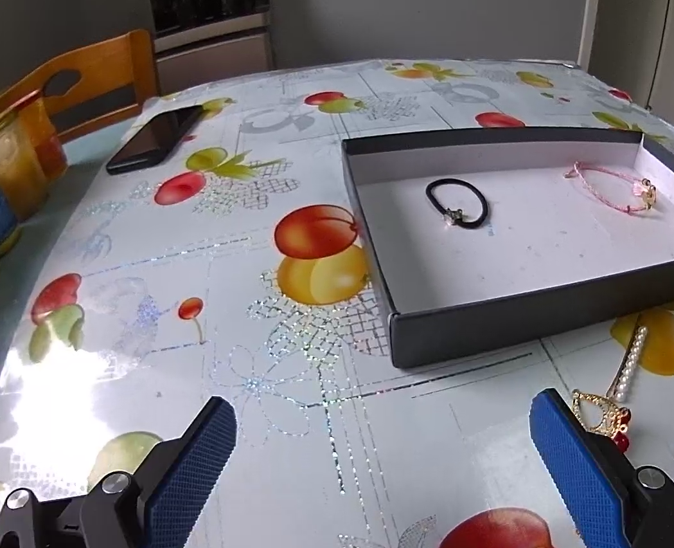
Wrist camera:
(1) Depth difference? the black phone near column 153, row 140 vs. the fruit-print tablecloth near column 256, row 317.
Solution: 20.3 cm.
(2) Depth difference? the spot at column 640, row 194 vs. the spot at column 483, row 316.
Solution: 10.3 cm.
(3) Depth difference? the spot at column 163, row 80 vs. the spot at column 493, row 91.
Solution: 48.1 cm.
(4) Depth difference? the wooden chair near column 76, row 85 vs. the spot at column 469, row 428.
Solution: 41.5 cm.
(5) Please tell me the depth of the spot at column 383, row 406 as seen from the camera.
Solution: 17.1 cm.
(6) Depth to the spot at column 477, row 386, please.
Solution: 17.1 cm.
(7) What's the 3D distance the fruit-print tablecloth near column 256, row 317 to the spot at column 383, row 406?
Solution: 8.8 cm.
